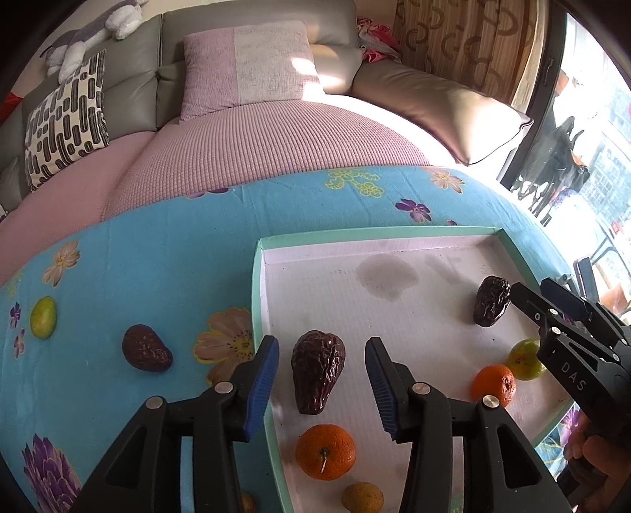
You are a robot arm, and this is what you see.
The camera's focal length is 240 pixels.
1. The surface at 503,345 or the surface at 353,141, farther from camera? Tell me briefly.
I'd go with the surface at 353,141.
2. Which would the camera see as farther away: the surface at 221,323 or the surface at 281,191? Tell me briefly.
My answer is the surface at 281,191.
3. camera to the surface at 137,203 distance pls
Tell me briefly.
Maybe 29.0 centimeters.
